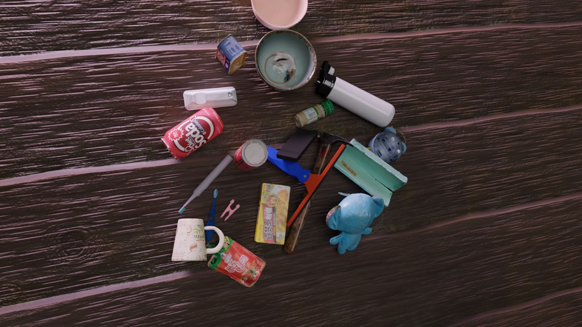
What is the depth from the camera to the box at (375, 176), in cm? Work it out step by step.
Edge pixels: (346, 145), (401, 187)
Actual size across the view: about 18.5 cm
Size in the image = sqrt((401 - 346)^2 + (187 - 145)^2) = 69 px
Focal length: about 420 px
Distance = focal length * actual size / size in the image = 420 * 18.5 / 69 = 112.6 cm
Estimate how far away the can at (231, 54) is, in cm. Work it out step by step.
Edge pixels: (220, 42), (241, 66)
Actual size across the view: about 8.1 cm
Size in the image = sqrt((241 - 220)^2 + (66 - 42)^2) = 32 px
Distance = focal length * actual size / size in the image = 420 * 8.1 / 32 = 106.3 cm
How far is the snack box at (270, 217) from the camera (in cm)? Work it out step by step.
Edge pixels: (277, 184), (269, 243)
Actual size across the view: about 15.5 cm
Size in the image = sqrt((277 - 269)^2 + (243 - 184)^2) = 60 px
Distance = focal length * actual size / size in the image = 420 * 15.5 / 60 = 108.5 cm
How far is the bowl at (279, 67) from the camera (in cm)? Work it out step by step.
Edge pixels: (254, 60), (316, 60)
Actual size across the view: about 16.1 cm
Size in the image = 316 - 254 = 62 px
Distance = focal length * actual size / size in the image = 420 * 16.1 / 62 = 109.1 cm
